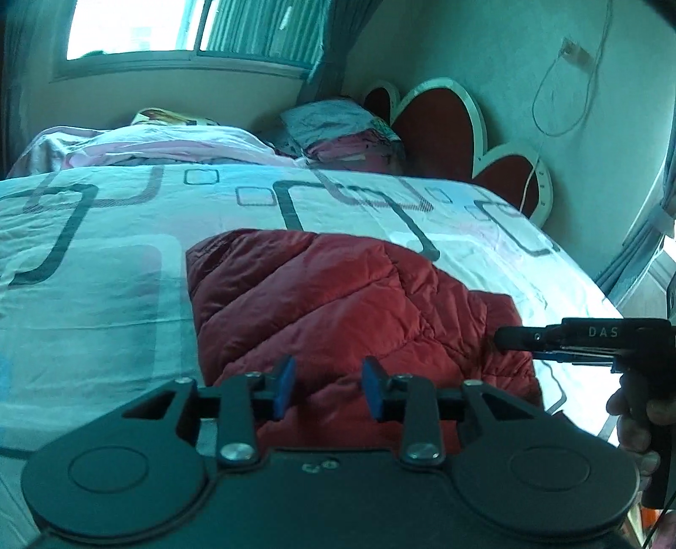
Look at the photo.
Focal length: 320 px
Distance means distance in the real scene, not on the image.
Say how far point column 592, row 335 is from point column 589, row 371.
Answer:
343 mm.
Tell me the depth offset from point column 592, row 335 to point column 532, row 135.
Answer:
840 mm.
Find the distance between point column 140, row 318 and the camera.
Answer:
243 mm.
